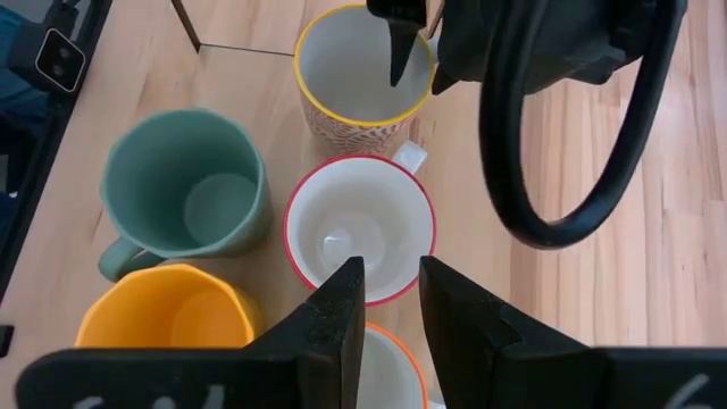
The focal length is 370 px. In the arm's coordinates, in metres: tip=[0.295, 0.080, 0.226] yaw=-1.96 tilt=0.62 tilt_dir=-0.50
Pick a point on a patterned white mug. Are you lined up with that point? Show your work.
Patterned white mug: pixel (334, 52)
Where the gripper would land, going straight down: (350, 292)
Error right in the image ≈ -0.020 m
Error up in the image ≈ 0.159 m
Image right, in the arm's axes = (cos(yaw), sin(yaw)) = (cos(-1.96), sin(-1.96)) = (-0.379, -0.925)
Image up, in the arm's axes = (-sin(yaw), cos(yaw)) = (0.925, -0.379)
Move = error right × image right + error up × image up = -0.020 × (-0.379, -0.925) + 0.159 × (0.925, -0.379) = (0.155, -0.042) m
New position = tip + move = (0.295, 0.080) + (0.155, -0.042) = (0.450, 0.038) m
Distance to move = √(0.155² + (-0.042)²) = 0.161 m
Lined up (within 0.02 m)? 0.161 ≥ 0.02, so no
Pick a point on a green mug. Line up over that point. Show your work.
Green mug: pixel (185, 192)
Where the gripper would land, going straight down: (350, 292)
Error right in the image ≈ -0.135 m
Error up in the image ≈ 0.074 m
Image right, in the arm's axes = (cos(yaw), sin(yaw)) = (cos(-1.96), sin(-1.96)) = (-0.379, -0.925)
Image up, in the arm's axes = (-sin(yaw), cos(yaw)) = (0.925, -0.379)
Move = error right × image right + error up × image up = -0.135 × (-0.379, -0.925) + 0.074 × (0.925, -0.379) = (0.120, 0.097) m
New position = tip + move = (0.295, 0.080) + (0.120, 0.097) = (0.415, 0.177) m
Distance to move = √(0.120² + 0.097²) = 0.154 m
Lined up already (within 0.02 m)? 0.154 ≥ 0.02, so no
